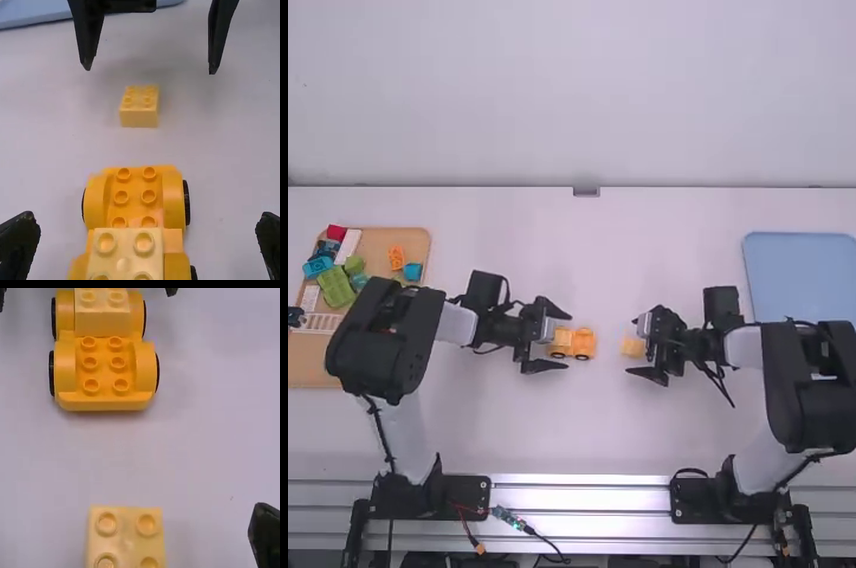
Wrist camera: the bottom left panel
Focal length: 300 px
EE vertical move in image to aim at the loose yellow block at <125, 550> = down
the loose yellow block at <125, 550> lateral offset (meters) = right 0.008
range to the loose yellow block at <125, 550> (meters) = 0.118
